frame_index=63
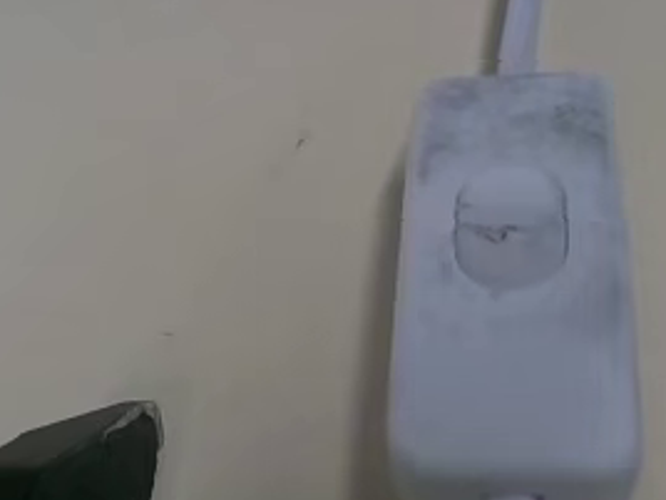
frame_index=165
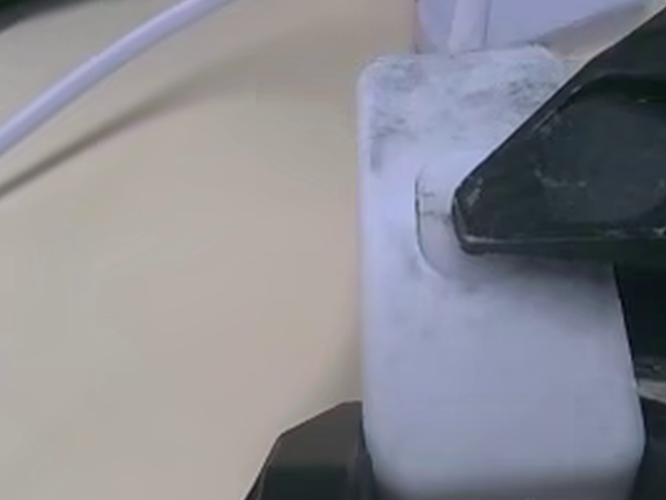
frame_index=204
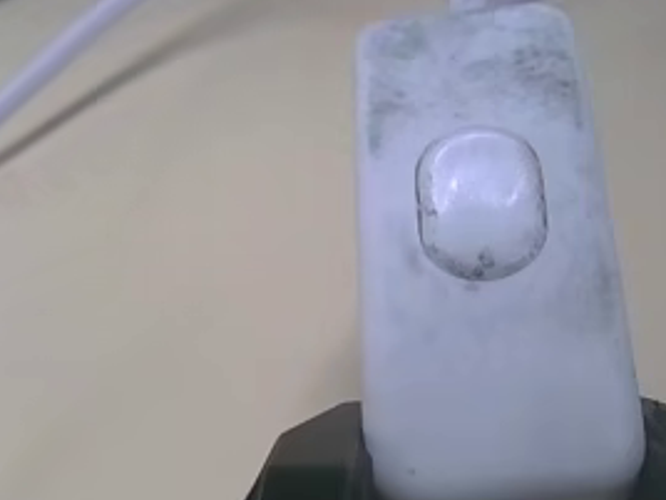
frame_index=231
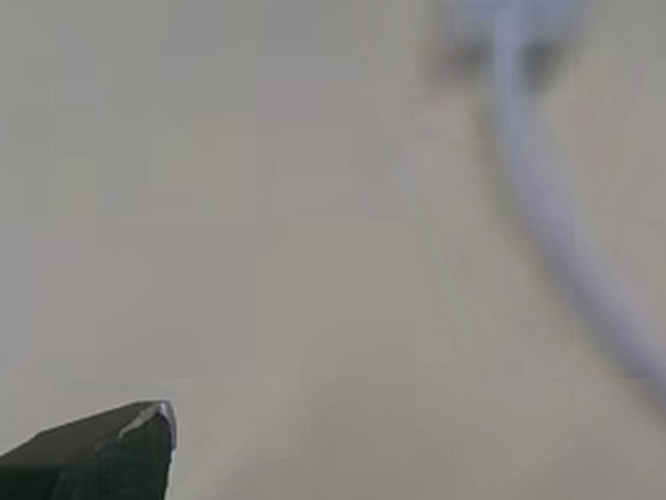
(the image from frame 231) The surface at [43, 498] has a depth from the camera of 2.9 in.
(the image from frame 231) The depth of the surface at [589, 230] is 6.8 in.
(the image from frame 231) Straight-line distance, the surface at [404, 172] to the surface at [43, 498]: 4.8 in.
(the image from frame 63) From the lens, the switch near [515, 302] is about 3.9 in away.
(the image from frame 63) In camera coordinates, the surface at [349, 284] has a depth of 5.1 in.
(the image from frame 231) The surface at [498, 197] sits 7.1 in from the camera.
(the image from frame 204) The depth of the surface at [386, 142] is 3.7 in.
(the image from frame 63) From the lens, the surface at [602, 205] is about 4.2 in away.
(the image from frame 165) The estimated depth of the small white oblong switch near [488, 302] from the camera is 3.4 in.
